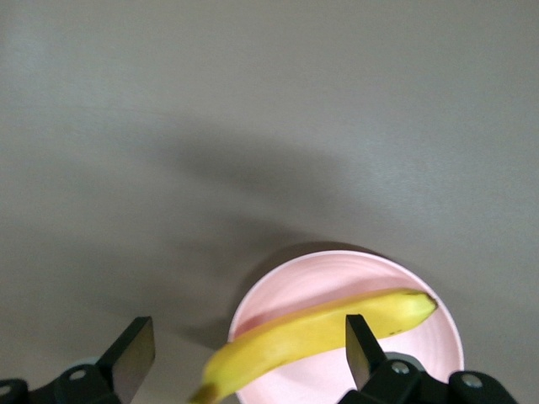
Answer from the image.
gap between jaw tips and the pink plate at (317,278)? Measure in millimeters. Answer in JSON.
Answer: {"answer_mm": 138}
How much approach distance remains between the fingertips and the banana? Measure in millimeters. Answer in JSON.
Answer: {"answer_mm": 92}
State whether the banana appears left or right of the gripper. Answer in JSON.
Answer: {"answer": "right"}
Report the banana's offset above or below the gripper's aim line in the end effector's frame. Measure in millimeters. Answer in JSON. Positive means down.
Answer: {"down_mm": 55}
